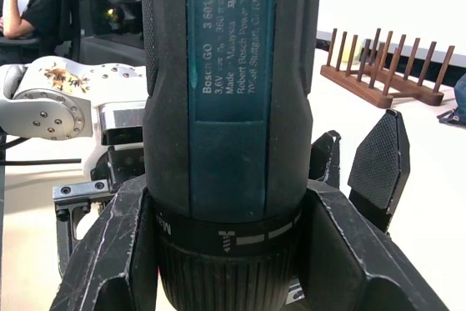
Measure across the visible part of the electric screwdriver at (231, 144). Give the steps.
True size: about 3.5 cm
Endpoints: (144, 144), (309, 144)
Size in pixels = 309 - 144 = 165 px
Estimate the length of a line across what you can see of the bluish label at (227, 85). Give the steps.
True size: about 1.5 cm
Endpoints: (190, 85), (270, 85)
Size in pixels = 270 - 190 = 80 px
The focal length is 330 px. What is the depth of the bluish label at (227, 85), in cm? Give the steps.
Depth = focal length * true size / size in pixels = 330 * 1.5 / 80 = 6.2 cm
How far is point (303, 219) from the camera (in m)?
0.081
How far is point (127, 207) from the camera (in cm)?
7.2
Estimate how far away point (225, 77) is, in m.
0.061
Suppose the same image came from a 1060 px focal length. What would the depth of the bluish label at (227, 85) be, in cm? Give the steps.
Depth = focal length * true size / size in pixels = 1060 * 1.5 / 80 = 19.9 cm
